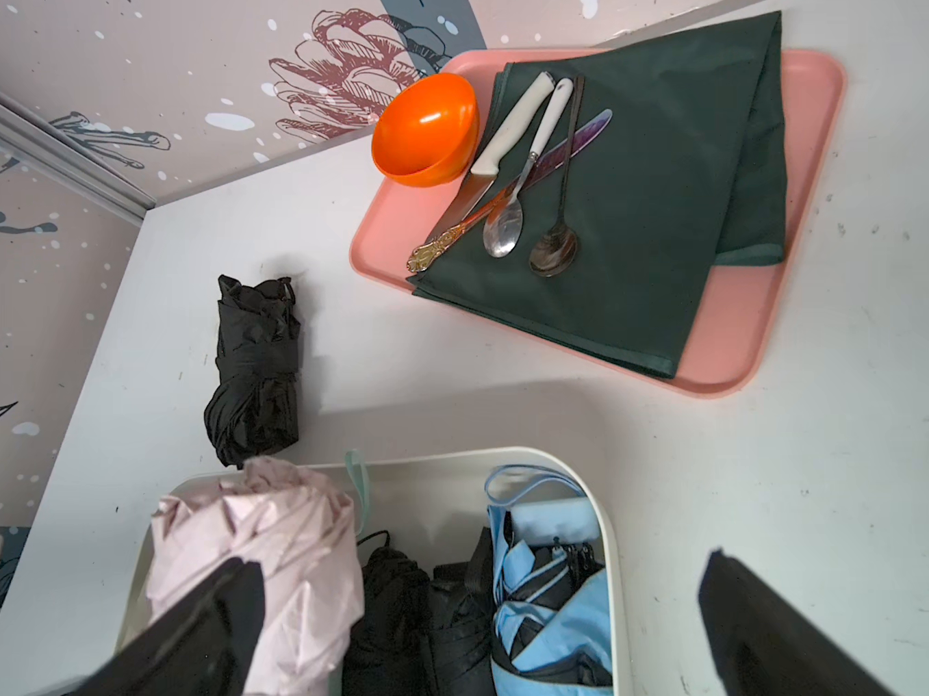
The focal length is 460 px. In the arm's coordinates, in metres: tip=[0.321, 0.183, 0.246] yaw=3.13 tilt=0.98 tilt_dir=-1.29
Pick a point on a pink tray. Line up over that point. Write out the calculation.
Pink tray: pixel (734, 330)
Where the gripper would land: (610, 570)
Error right in the picture: about 0.089 m
Error up in the picture: about 0.134 m
Picture right, in the arm's axes = (cos(yaw), sin(yaw)) = (cos(3.13), sin(3.13)) = (-1.000, 0.012)
Picture up, in the arm's axes = (-sin(yaw), cos(yaw)) = (-0.012, -1.000)
Move = error right * picture right + error up * picture up = 0.089 * (-1.000, 0.012) + 0.134 * (-0.012, -1.000) = (-0.091, -0.133) m
New position = tip + move = (0.321, 0.183) + (-0.091, -0.133) = (0.230, 0.050) m
Length of the move = sqrt((-0.091)^2 + (-0.133)^2) = 0.161 m
Lined up before the move (within 0.02 m)? 0.161 >= 0.02, so no
